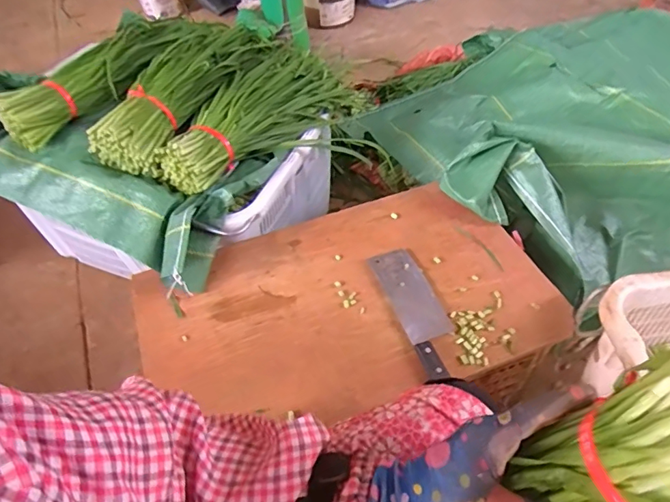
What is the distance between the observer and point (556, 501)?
0.982 feet

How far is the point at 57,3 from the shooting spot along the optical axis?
1894mm

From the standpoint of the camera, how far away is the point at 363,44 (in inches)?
69.35

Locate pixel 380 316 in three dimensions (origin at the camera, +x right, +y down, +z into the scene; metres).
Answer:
(0.068, 0.097, 0.724)

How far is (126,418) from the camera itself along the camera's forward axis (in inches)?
11.77

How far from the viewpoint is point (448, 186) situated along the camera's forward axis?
83.6 cm

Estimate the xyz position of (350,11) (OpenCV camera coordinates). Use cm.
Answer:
(5.8, -87.9, 178.6)

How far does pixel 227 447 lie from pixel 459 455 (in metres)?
0.168

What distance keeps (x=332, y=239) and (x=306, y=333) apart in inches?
7.22

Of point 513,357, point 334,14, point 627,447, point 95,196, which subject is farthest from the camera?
point 334,14

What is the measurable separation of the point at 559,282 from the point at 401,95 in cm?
79.7

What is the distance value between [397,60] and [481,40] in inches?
13.27

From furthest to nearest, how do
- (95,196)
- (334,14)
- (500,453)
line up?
(334,14) > (95,196) > (500,453)

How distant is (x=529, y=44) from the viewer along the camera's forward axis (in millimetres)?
1409

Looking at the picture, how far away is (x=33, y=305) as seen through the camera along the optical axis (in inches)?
44.58

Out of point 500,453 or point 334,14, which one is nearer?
point 500,453

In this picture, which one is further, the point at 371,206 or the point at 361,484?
the point at 371,206

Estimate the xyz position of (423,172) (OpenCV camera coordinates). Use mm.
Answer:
(201, -177, 1105)

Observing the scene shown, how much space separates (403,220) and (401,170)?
428mm

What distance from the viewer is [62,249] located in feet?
3.773

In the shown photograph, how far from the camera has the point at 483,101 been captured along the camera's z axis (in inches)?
48.54

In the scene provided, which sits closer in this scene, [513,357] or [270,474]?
[270,474]

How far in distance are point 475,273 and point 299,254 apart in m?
0.284
